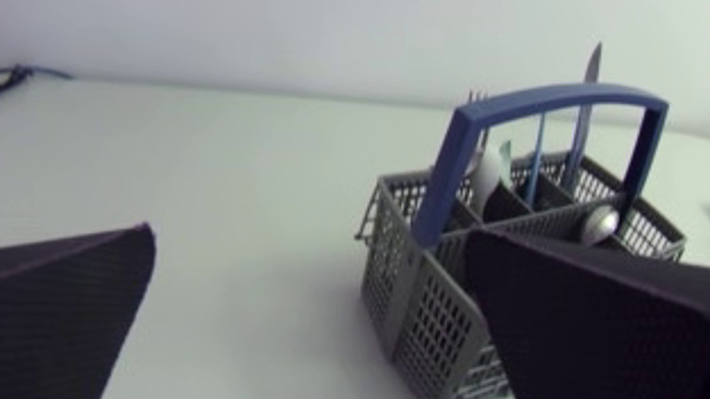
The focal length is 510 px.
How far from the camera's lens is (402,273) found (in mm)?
342

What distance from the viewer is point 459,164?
0.286 metres

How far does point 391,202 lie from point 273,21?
0.448 meters

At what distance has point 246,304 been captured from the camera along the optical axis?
16.25 inches

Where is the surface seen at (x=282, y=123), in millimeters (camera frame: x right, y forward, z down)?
(-97, 677, -101)

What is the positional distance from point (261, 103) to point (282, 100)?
0.104 feet

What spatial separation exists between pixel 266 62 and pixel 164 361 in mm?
500

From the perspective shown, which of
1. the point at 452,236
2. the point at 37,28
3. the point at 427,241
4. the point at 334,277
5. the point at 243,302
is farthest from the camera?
the point at 37,28

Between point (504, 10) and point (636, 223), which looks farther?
point (504, 10)

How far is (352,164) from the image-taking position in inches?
24.25

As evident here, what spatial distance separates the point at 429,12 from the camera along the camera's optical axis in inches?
27.88

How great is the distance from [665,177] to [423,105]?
1.340 feet

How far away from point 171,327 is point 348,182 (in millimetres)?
275

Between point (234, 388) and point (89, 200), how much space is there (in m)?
0.269

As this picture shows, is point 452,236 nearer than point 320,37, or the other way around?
point 452,236

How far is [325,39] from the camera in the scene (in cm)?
71.8

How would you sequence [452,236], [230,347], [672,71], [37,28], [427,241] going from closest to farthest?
[427,241] → [452,236] → [230,347] → [37,28] → [672,71]

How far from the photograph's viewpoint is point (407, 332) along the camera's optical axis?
0.355m

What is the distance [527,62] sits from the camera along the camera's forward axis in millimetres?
766

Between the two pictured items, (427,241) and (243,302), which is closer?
(427,241)

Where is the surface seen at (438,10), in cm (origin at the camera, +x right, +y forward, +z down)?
(12.6, 70.6, -27.2)

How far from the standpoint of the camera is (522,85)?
0.790 m

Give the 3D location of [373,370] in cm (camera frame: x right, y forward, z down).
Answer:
(1.5, 37.8, 13.1)
